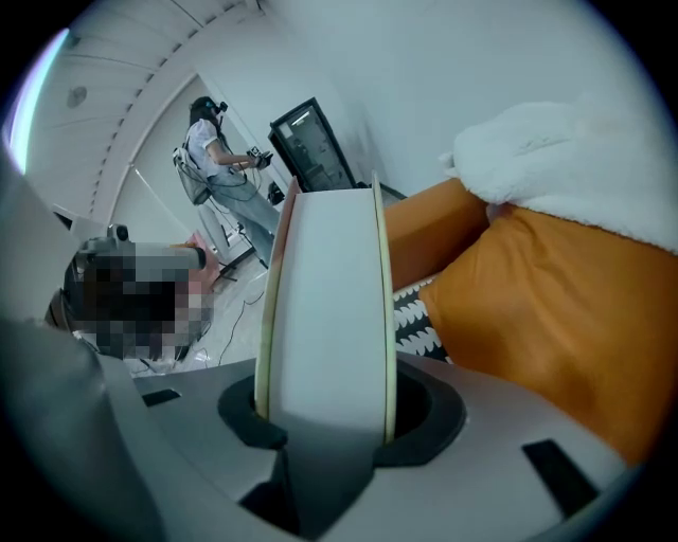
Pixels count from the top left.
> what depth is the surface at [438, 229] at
270 mm.
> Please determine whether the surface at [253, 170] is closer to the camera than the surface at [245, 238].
Yes.
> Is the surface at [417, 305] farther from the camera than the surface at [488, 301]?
Yes.
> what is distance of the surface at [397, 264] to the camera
317 mm.
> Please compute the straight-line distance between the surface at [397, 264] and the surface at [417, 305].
99 mm.
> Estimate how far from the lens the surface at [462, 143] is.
219 mm.
